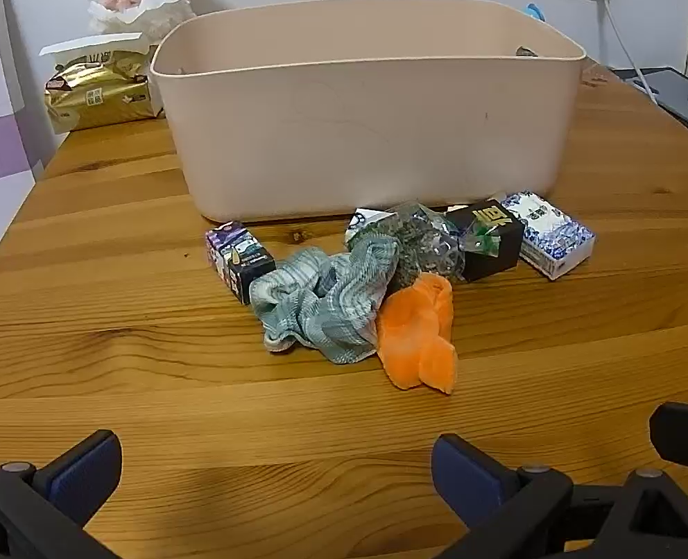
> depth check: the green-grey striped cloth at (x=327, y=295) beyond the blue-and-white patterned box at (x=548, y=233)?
no
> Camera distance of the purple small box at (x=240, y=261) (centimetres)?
29.6
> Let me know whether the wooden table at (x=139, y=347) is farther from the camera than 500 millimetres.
no
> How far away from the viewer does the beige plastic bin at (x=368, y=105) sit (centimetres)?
29.5
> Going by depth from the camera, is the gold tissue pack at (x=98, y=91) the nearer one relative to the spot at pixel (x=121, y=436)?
no
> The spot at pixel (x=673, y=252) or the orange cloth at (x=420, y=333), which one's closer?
orange cloth at (x=420, y=333)
